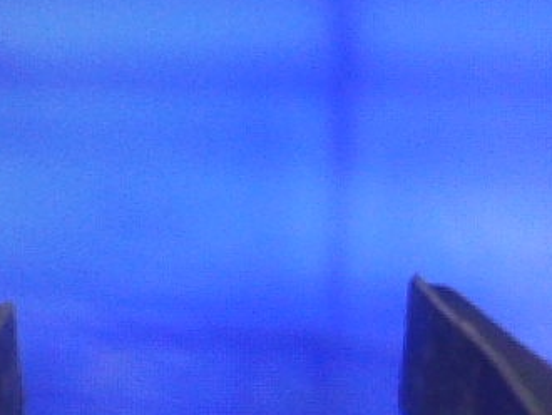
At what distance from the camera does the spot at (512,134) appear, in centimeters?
About 16.0 cm.

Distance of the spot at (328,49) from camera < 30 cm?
Yep.

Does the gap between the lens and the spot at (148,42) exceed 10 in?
Nope.

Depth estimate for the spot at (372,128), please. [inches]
About 6.4 in.

